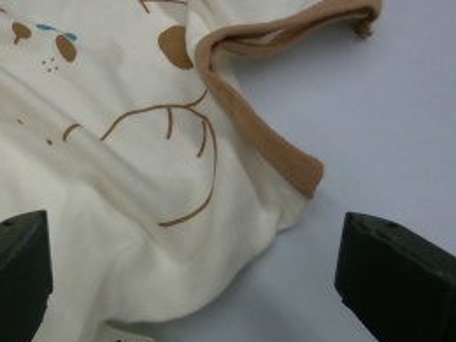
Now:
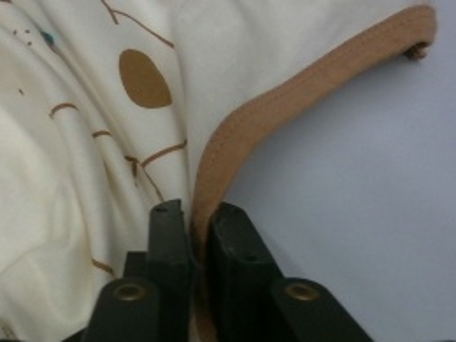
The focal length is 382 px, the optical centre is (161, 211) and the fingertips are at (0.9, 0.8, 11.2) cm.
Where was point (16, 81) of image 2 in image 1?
[15, 113]
